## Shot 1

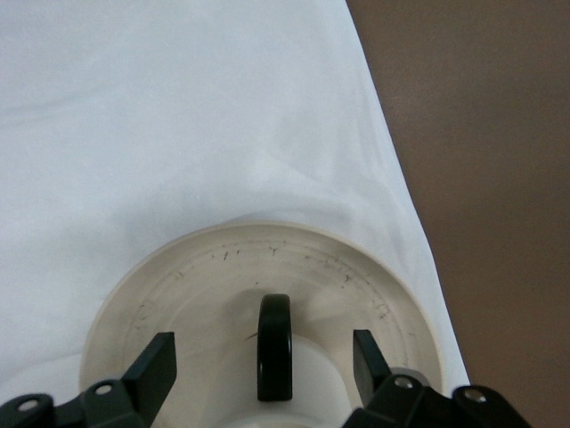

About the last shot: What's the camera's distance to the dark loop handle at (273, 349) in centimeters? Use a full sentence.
The dark loop handle at (273, 349) has a depth from the camera of 16.4 centimeters.
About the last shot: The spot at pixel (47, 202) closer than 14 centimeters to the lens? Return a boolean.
false
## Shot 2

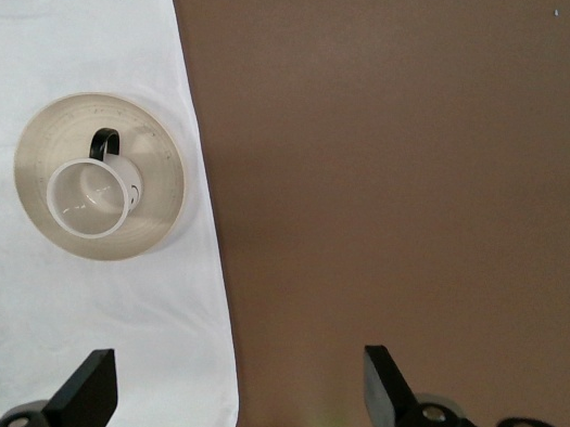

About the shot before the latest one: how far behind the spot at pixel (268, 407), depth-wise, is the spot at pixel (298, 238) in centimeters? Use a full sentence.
Along the optical axis, the spot at pixel (298, 238) is offset behind the spot at pixel (268, 407) by 6.3 centimeters.
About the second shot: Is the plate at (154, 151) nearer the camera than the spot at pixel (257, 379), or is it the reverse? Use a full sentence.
In the comparison between the plate at (154, 151) and the spot at pixel (257, 379), the closer to the camera is the plate at (154, 151).
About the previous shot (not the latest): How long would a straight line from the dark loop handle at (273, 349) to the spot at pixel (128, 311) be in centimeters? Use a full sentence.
As the crow flies, the dark loop handle at (273, 349) to the spot at pixel (128, 311) is 11.2 centimeters.
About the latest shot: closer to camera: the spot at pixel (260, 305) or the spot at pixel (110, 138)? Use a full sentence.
Between the spot at pixel (260, 305) and the spot at pixel (110, 138), the one more in the foreground is the spot at pixel (110, 138).
